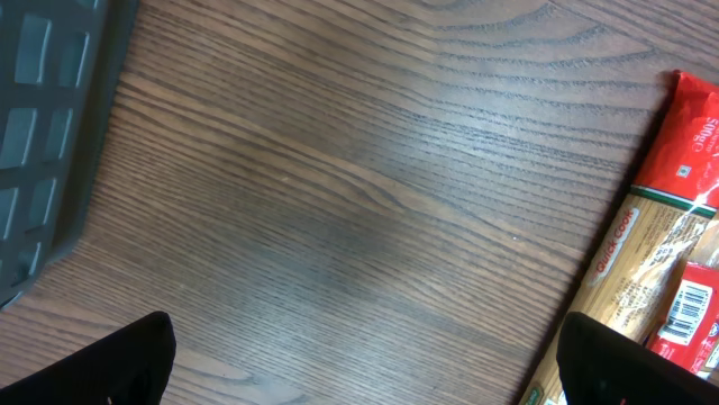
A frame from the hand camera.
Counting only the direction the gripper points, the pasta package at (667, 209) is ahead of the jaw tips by 102 millimeters.
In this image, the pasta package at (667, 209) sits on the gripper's right.
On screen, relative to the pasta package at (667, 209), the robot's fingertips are lower.
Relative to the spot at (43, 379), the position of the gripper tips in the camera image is higher.
